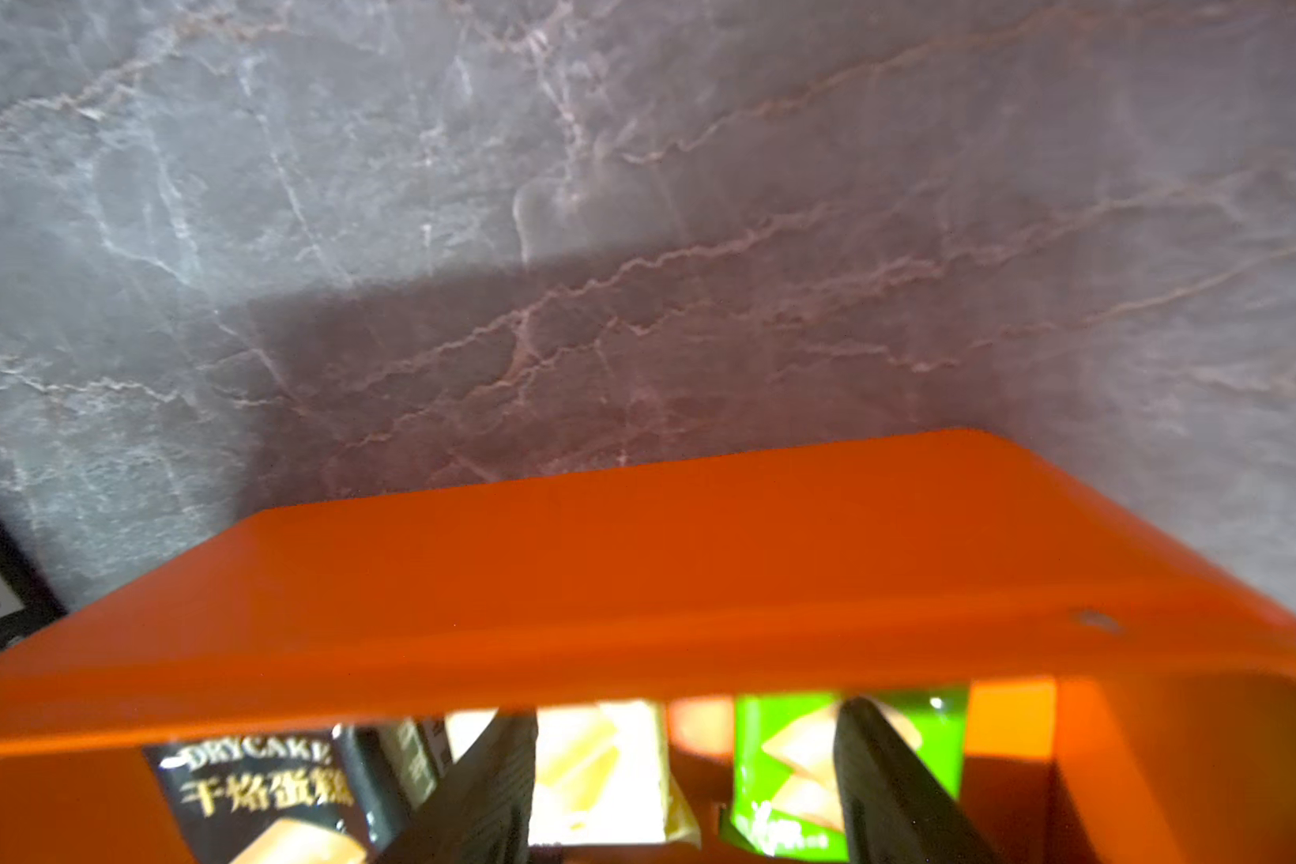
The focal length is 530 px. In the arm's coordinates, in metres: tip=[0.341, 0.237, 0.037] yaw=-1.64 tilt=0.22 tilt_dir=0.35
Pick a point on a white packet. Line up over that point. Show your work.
White packet: at (594, 773)
Going straight down, the gripper lands at: (692, 643)
Offset right in the picture ≈ -0.018 m
Offset up in the picture ≈ -0.016 m
Picture right, in the arm's axes = (cos(yaw), sin(yaw)) = (cos(-1.64), sin(-1.64)) = (-0.069, -0.998)
Picture up, in the arm's axes = (-sin(yaw), cos(yaw)) = (0.998, -0.069)
Move = offset right · picture right + offset up · picture up = -0.018 · (-0.069, -0.998) + (-0.016) · (0.998, -0.069) = (-0.015, 0.019) m
Goal = tip + move = (0.341, 0.237) + (-0.015, 0.019) = (0.326, 0.256) m
Length of the move = √((-0.015)² + 0.019²) = 0.024 m
Already lined up (within 0.02 m)? 0.024 ≥ 0.02, so no
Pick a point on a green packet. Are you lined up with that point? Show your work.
Green packet: at (792, 765)
Going straight down, the gripper lands at: (692, 643)
Offset right in the picture ≈ 0.022 m
Offset up in the picture ≈ -0.017 m
Picture right, in the arm's axes = (cos(yaw), sin(yaw)) = (cos(-1.64), sin(-1.64)) = (-0.069, -0.998)
Picture up, in the arm's axes = (-sin(yaw), cos(yaw)) = (0.998, -0.069)
Move = offset right · picture right + offset up · picture up = 0.022 · (-0.069, -0.998) + (-0.017) · (0.998, -0.069) = (-0.018, -0.021) m
Goal = tip + move = (0.341, 0.237) + (-0.018, -0.021) = (0.323, 0.216) m
Length of the move = √((-0.018)² + (-0.021)²) = 0.028 m
Lined up (within 0.02 m)? 0.028 ≥ 0.02, so no
